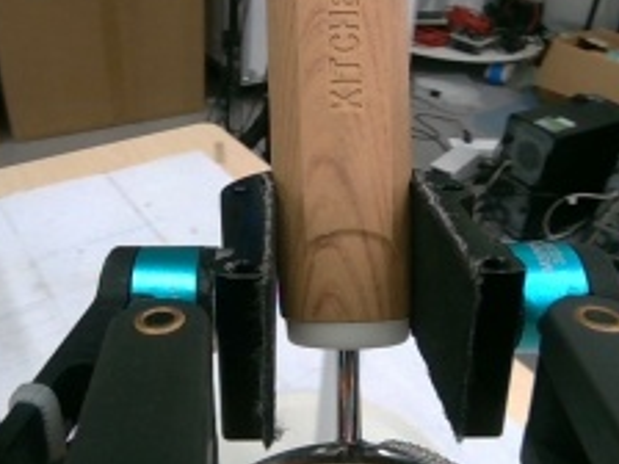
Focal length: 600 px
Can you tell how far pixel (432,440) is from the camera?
About 45.0 cm.
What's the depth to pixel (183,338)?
About 6.5 cm.
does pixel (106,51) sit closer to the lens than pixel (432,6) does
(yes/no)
Yes.
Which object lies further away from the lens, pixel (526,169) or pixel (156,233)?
Pixel (526,169).
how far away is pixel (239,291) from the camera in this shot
About 7.4 cm.
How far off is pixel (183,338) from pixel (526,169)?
About 187.8 cm.
